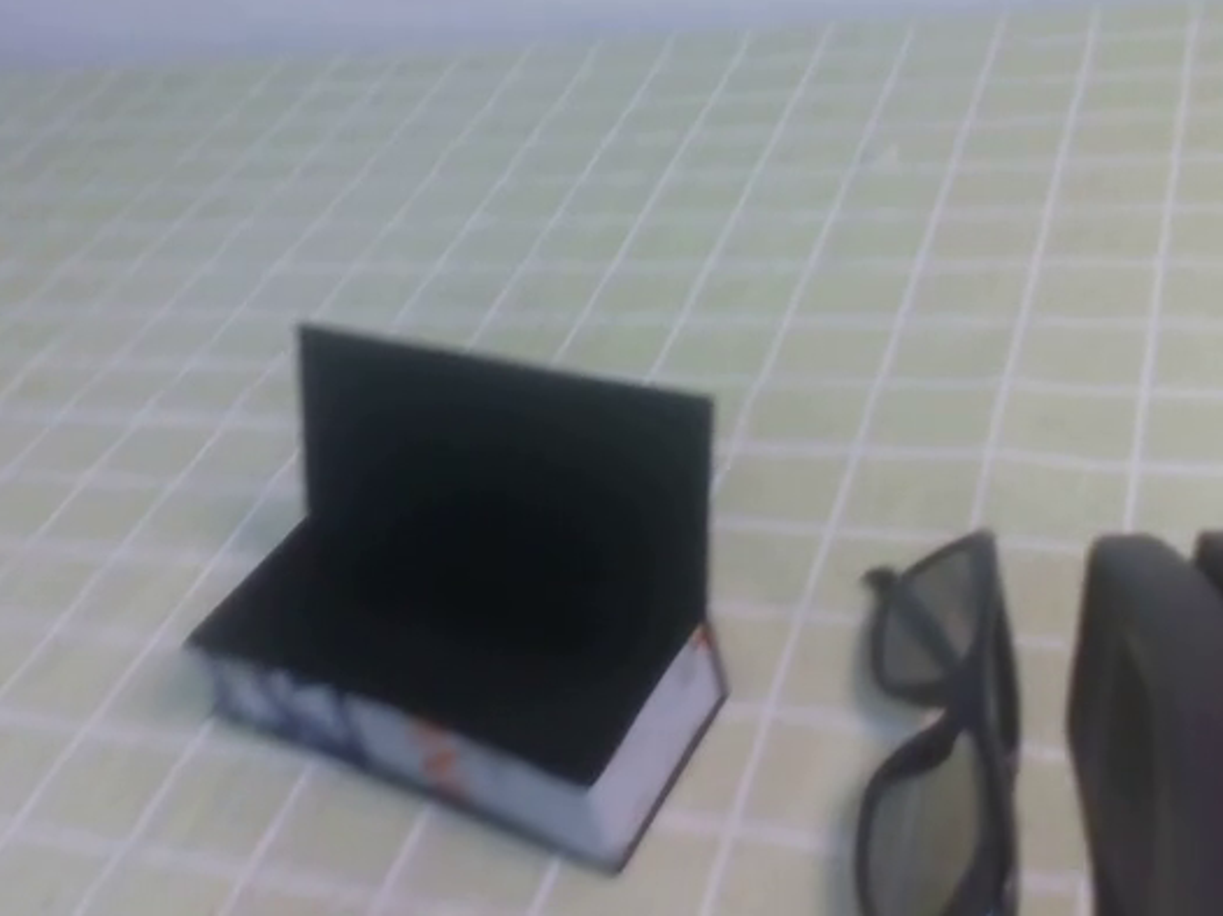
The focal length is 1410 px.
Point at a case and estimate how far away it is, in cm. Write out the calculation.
Position in the image: (494, 614)
Opposite edges: (413, 789), (561, 373)
Size in pixels = √((561 − 413)² + (789 − 373)²) = 442 px
True size ≈ 14.0 cm
Distance from the camera = focal length × true size ÷ size in pixels = 1410 × 14.0 ÷ 442 = 44.7 cm
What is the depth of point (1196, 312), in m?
0.558
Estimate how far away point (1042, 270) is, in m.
0.605
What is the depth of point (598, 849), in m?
0.410
